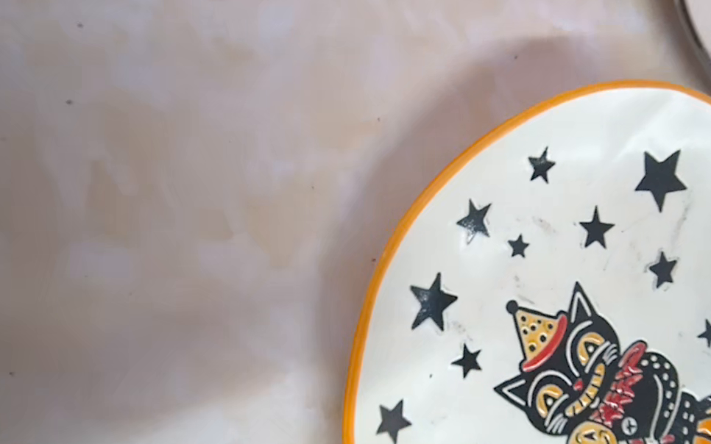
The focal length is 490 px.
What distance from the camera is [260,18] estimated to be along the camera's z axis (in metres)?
0.178

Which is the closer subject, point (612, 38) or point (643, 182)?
point (643, 182)

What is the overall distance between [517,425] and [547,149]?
0.096 meters

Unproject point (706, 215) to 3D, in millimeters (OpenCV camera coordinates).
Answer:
(142, -3, 181)

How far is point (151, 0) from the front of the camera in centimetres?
16.8

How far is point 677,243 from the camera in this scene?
0.181 metres

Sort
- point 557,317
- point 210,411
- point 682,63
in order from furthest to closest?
point 682,63 > point 557,317 > point 210,411

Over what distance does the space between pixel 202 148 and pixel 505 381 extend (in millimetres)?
127

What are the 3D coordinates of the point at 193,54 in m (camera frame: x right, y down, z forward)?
(-0.047, -0.046, 0.169)

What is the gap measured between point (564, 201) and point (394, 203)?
0.063 metres

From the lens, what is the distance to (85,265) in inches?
6.01

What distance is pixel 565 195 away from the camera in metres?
0.175

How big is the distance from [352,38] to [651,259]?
13.8 cm

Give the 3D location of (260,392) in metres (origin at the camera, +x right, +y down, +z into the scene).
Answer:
(-0.030, 0.052, 0.162)

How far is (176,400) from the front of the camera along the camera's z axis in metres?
0.155

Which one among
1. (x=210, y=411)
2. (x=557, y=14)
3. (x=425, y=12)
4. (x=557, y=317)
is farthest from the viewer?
(x=557, y=14)

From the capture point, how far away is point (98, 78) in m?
0.160

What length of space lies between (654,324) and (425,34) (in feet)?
0.461

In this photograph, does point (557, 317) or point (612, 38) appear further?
point (612, 38)

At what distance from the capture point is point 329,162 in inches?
7.07

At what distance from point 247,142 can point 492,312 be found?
0.324 ft

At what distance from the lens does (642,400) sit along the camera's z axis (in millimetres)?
175

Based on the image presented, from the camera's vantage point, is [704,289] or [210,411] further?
[704,289]
